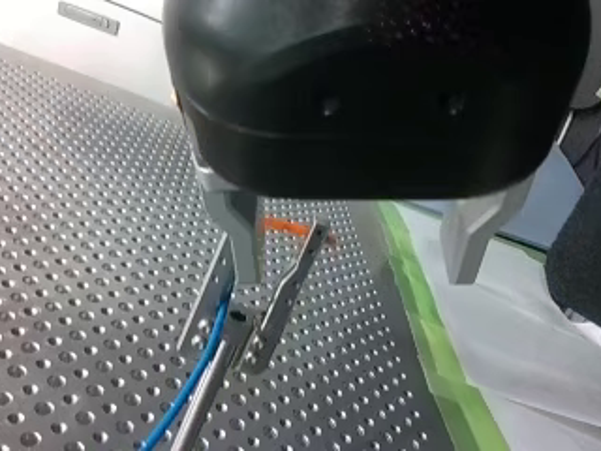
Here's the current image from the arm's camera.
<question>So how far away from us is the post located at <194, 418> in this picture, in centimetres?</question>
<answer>The post located at <194, 418> sits about 21.2 centimetres away.</answer>
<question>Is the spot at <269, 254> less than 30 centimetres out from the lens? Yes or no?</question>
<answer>No.</answer>
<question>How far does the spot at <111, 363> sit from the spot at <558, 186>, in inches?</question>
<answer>Just about 40.1 inches.</answer>
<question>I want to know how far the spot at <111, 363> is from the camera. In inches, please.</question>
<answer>Around 12.9 inches.</answer>
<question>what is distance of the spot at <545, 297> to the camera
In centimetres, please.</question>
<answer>Maybe 80.3 centimetres.</answer>
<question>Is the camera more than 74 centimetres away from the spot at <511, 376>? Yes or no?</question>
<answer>No.</answer>
